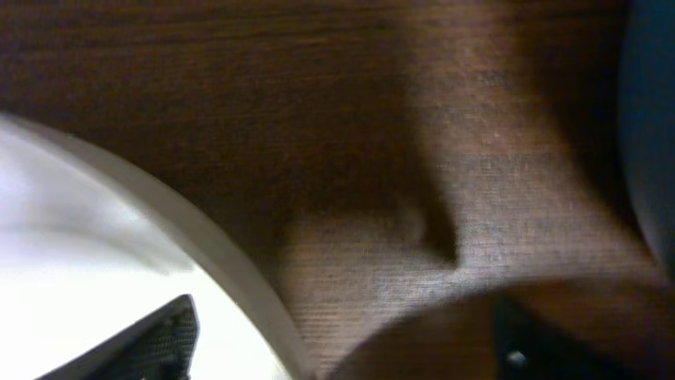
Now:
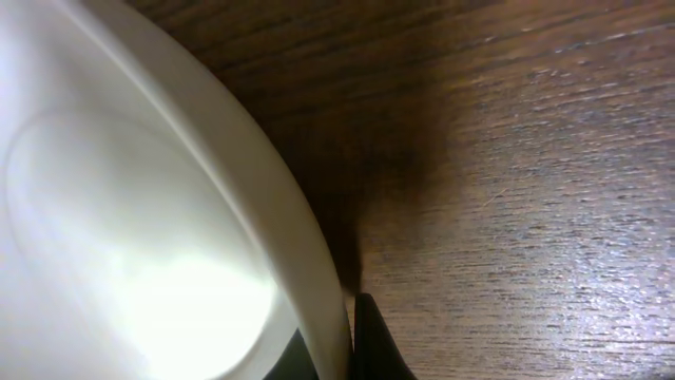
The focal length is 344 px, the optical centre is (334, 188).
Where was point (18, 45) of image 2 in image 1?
out of view
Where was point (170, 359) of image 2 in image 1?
out of view
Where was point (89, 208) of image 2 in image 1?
out of view
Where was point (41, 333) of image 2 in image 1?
out of view
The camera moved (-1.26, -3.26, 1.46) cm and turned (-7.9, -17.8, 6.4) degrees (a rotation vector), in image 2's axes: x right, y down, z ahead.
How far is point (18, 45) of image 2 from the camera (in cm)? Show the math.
Match in image 1: out of view, so can't triangulate
Estimated depth ≈ 10.1 cm
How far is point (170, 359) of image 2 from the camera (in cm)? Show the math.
Match in image 1: out of view, so can't triangulate
Estimated depth ≈ 13.9 cm
